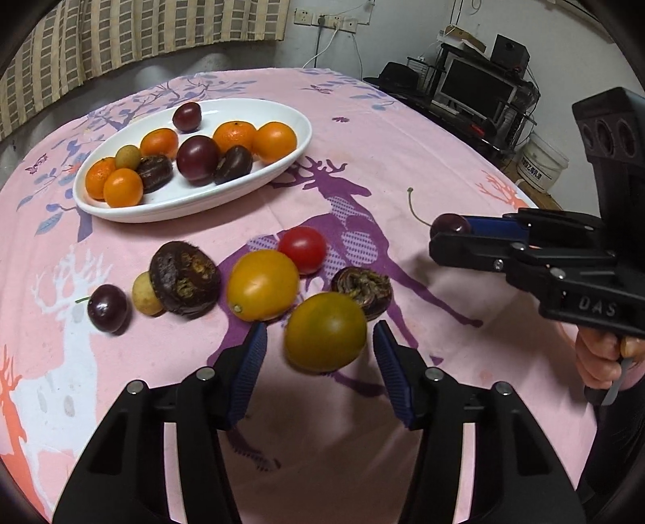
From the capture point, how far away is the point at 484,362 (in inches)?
5.18

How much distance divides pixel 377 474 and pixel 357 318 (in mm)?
84

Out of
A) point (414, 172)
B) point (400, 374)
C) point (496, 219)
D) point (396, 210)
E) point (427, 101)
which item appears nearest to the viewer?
point (400, 374)

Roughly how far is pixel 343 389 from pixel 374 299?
0.172ft

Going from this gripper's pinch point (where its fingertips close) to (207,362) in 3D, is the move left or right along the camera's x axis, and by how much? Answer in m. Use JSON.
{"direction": "left", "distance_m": 0.059}

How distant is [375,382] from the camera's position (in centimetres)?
12.3

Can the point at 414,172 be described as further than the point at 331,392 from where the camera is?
Yes

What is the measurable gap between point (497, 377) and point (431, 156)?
28.4cm

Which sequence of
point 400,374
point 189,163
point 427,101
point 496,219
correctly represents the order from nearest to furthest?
point 400,374
point 496,219
point 189,163
point 427,101

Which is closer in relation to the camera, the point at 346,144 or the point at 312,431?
the point at 312,431

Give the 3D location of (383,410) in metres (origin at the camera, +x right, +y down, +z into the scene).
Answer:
(0.034, 0.077, 0.113)

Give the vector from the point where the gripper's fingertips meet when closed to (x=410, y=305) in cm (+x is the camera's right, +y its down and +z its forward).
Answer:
(6.2, -0.8, 2.6)

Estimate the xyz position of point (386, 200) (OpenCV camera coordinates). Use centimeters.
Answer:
(6.3, -6.1, 22.0)

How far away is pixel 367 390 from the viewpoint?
11.9 centimetres

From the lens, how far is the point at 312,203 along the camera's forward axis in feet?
0.65

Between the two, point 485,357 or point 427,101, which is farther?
point 427,101

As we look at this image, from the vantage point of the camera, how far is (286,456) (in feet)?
0.30

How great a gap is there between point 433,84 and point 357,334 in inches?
64.44

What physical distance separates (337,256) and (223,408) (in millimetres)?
127

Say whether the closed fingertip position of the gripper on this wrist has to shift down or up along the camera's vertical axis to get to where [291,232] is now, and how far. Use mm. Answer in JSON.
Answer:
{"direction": "up", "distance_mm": 54}

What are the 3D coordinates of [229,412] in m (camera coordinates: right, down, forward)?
(-0.028, 0.045, 0.063)

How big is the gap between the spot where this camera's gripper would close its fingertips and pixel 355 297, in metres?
0.03

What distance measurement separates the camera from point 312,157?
0.820ft

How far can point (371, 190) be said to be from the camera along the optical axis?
0.23 m

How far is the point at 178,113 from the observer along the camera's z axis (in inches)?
9.09

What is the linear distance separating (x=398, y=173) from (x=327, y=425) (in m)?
0.25

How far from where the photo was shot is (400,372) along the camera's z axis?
0.08 meters
